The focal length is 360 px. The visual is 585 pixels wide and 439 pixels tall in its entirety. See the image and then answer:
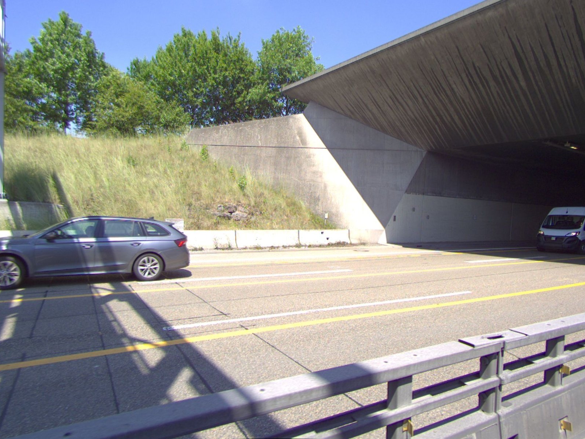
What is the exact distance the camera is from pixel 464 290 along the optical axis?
794 centimetres

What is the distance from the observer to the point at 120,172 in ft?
64.4

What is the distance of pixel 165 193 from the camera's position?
18.9 meters

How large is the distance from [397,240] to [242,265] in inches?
556

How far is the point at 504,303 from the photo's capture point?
22.4ft

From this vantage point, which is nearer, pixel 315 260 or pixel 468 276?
pixel 468 276

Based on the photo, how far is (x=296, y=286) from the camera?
26.3 ft

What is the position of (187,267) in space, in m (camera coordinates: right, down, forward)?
(-2.59, 1.14, 8.72)

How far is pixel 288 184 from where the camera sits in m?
22.6

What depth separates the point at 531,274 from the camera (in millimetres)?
10728

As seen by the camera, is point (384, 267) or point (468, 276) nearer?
point (468, 276)

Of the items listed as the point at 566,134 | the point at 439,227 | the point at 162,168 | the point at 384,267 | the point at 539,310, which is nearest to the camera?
the point at 539,310

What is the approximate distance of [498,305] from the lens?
672cm

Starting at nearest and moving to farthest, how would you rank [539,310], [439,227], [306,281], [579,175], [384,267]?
[539,310]
[306,281]
[384,267]
[439,227]
[579,175]

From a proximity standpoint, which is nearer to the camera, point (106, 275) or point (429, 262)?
point (106, 275)

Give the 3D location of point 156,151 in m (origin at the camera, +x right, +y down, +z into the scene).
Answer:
(-8.69, -4.16, 22.61)

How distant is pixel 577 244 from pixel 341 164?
1330 centimetres

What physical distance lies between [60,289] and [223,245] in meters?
3.64

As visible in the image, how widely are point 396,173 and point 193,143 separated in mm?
13646

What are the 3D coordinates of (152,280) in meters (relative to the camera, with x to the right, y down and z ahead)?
(-3.23, 1.34, 8.15)

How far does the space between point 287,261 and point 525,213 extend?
27.4 meters

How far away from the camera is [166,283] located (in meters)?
7.92

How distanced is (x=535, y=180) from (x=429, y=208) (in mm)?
14333
